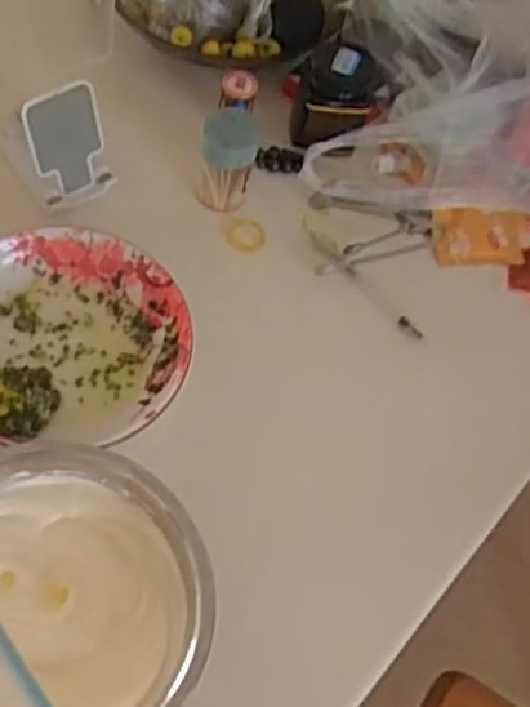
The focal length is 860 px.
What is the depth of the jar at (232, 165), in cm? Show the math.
Edges: (235, 107), (219, 212)
Actual size ≈ 9.2 cm
Apparent size = √((235 − 219)² + (212 − 107)²) = 106 px
Depth = focal length × actual size ÷ apparent size = 860 × 9.2 ÷ 106 = 74.6 cm
